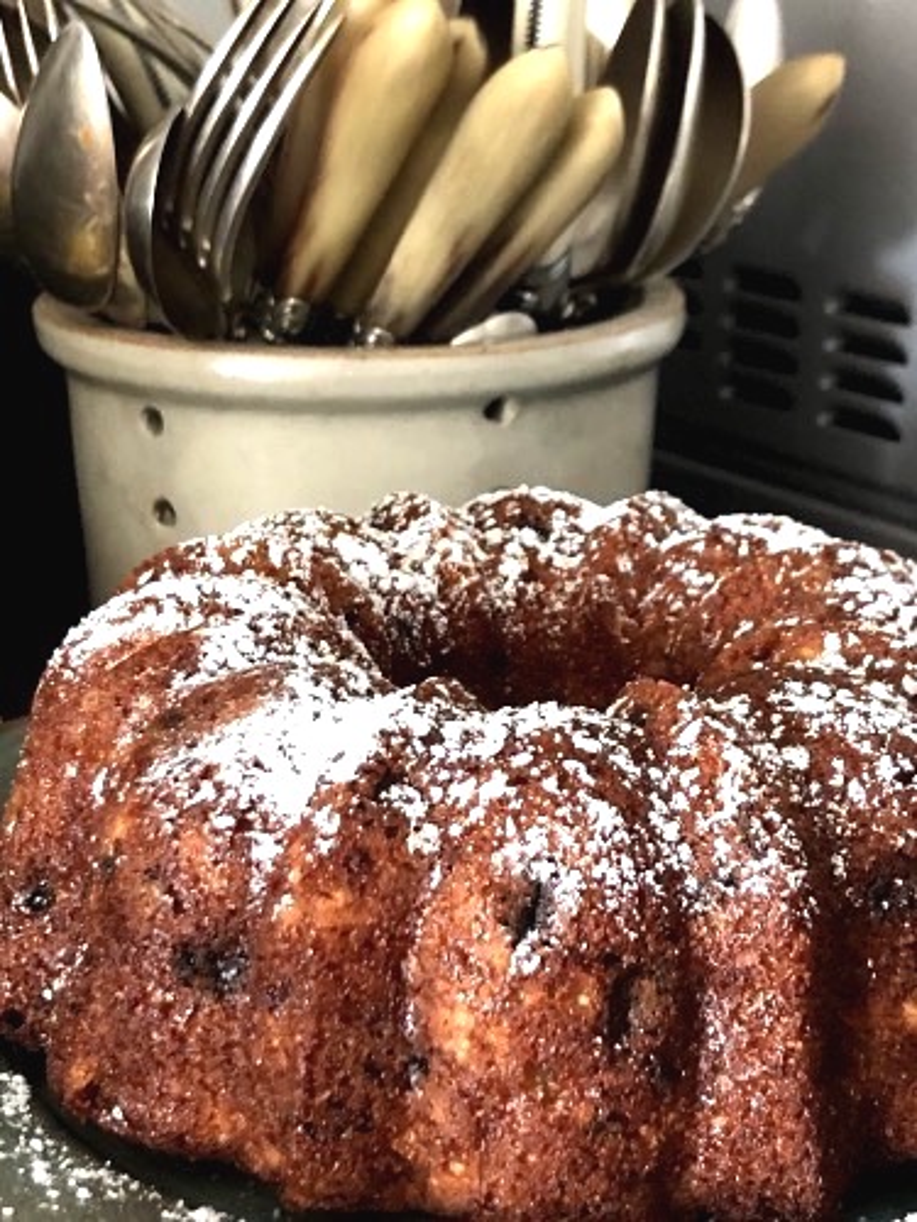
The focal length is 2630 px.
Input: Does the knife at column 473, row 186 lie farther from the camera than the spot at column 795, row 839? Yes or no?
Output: Yes
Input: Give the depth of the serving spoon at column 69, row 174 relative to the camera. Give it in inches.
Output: 26.3 inches
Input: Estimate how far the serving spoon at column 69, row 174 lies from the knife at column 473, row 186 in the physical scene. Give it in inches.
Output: 4.1 inches
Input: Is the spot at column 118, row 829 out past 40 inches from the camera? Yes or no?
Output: No
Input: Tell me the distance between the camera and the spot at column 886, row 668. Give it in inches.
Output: 22.5 inches
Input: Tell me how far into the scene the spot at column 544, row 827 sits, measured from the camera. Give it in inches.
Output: 20.5 inches
